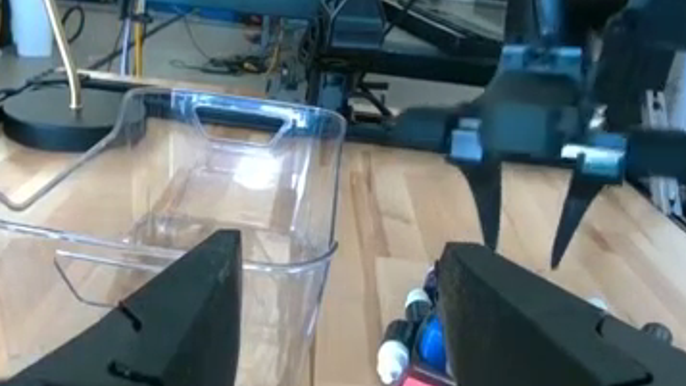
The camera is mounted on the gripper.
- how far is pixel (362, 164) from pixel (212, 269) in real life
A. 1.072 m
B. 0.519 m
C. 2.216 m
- B. 0.519 m
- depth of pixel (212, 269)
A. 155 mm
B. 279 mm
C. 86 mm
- C. 86 mm
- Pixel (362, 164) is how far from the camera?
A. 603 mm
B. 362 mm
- A. 603 mm
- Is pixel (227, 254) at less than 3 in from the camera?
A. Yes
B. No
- B. No
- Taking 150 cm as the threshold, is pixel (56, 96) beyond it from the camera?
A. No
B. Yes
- A. No
